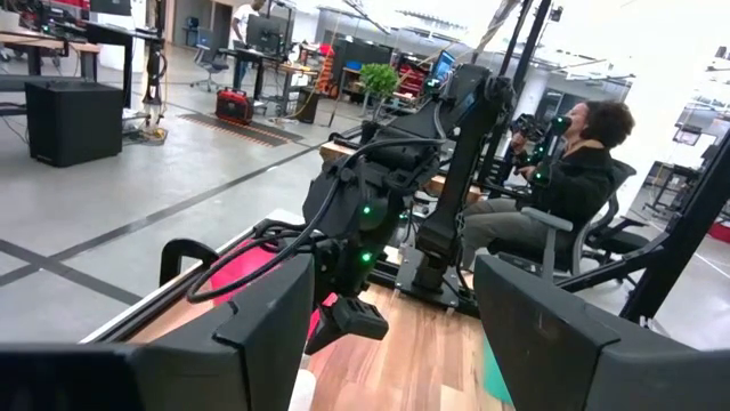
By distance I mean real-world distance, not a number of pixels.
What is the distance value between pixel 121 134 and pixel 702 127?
237.66 inches

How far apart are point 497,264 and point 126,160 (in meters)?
3.876

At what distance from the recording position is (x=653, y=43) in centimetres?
397.3

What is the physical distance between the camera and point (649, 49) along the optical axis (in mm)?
3997

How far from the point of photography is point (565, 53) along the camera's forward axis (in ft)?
14.029

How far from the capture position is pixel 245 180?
347.9cm

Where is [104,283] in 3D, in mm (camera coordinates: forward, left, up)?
(1803, 1298, -372)

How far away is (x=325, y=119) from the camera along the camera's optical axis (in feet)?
18.180

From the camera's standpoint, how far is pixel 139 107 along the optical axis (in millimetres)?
4005

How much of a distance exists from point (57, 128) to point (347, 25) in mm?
3467

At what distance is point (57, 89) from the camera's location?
8.690ft

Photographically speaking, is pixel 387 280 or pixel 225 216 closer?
pixel 387 280

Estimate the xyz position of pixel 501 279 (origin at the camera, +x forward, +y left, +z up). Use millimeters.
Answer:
(89, -32, -17)

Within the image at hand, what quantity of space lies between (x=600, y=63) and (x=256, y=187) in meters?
4.074

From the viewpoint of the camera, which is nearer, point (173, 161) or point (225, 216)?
point (225, 216)

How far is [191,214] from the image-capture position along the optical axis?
2662mm

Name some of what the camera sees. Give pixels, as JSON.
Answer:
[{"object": "table", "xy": [382, 344]}]

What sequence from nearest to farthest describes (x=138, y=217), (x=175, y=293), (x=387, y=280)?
(x=175, y=293)
(x=387, y=280)
(x=138, y=217)
